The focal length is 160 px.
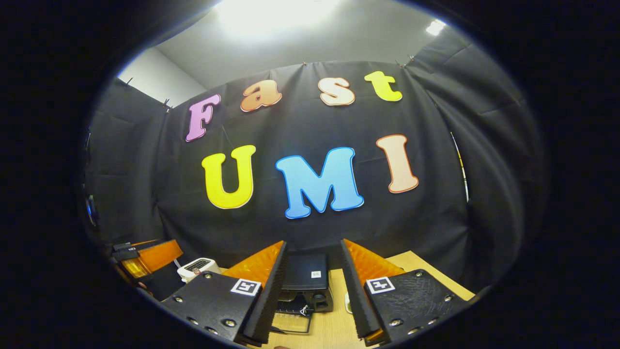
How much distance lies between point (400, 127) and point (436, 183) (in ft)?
1.276

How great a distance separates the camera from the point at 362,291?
0.060m

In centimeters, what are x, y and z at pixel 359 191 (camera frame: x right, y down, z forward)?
(21.3, 6.8, 65.5)

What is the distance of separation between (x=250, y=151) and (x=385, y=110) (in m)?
0.737

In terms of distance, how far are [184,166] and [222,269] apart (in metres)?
0.699

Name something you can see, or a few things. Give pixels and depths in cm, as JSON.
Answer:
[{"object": "oven", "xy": [306, 283], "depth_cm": 34.8}, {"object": "toaster", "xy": [198, 267], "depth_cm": 42.3}]

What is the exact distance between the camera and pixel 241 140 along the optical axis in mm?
701

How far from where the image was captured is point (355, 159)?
0.666 meters

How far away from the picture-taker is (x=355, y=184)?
2.152ft

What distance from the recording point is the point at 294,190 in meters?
0.664

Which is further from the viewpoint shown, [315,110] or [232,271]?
[315,110]

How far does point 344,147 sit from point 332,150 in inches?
2.27

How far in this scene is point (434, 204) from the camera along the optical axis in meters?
0.623

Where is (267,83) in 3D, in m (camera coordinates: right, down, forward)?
(-0.261, -0.637, 0.737)

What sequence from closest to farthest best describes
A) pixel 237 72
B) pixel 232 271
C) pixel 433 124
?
pixel 232 271, pixel 433 124, pixel 237 72

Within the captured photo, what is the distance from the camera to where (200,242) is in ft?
2.087

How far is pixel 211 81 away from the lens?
140.6 cm

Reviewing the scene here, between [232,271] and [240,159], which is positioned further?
[240,159]
